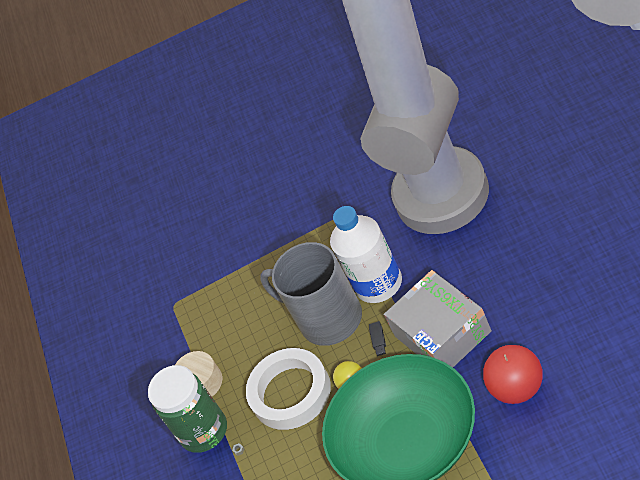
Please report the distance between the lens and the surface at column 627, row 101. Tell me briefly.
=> Maybe 2.19 m.
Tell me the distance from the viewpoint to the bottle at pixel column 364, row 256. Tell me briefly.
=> Maybe 2.04 m.
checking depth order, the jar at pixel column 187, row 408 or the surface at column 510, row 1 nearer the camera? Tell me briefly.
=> Going with the jar at pixel column 187, row 408.
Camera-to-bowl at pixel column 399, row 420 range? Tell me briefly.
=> It's 1.99 m away.
